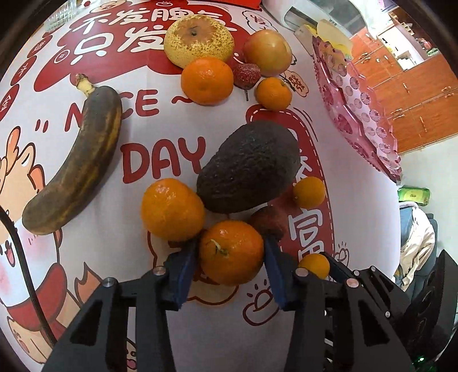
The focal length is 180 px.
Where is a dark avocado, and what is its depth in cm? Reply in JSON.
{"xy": [256, 163], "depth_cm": 10.3}
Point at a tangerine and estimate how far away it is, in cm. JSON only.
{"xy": [207, 79], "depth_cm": 11.7}
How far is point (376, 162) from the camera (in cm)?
15.6
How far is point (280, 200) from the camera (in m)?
0.16
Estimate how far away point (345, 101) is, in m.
0.14
